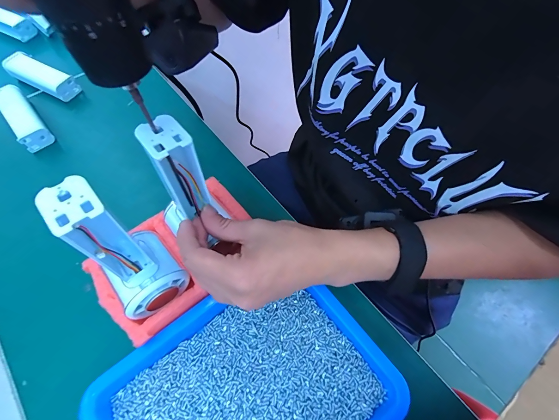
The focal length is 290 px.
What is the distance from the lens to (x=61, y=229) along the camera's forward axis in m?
0.145

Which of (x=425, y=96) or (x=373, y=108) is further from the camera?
(x=373, y=108)

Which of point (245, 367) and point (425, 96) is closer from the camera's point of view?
point (425, 96)

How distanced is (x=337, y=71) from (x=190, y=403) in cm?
31.3

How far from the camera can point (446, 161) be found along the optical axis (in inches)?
9.55

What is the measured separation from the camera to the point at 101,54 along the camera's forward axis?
120 mm

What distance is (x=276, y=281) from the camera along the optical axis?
21.1 cm

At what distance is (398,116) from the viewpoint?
257mm

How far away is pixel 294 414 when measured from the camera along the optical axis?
0.776 ft

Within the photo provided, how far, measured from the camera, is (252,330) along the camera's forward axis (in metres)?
0.268

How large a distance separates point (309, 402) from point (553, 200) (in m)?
0.238

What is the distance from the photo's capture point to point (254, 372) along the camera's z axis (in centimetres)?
25.2

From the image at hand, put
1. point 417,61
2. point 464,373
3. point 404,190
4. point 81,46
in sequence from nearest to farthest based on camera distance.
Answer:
point 81,46 → point 417,61 → point 404,190 → point 464,373

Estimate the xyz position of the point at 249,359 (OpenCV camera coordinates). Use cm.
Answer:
(-2.7, 13.4, 25.7)

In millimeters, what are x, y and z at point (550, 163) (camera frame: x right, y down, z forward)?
(178, -31, 188)

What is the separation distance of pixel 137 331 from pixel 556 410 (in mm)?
270

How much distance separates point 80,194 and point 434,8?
0.791 feet

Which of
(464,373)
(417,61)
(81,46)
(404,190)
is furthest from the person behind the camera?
(464,373)

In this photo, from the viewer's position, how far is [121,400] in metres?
0.240

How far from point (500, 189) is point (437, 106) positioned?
81 millimetres

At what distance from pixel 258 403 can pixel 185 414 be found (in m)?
0.060

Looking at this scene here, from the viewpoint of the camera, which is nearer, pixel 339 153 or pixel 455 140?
pixel 455 140

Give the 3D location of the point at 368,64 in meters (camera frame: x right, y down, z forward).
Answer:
(0.073, -0.120, 0.236)
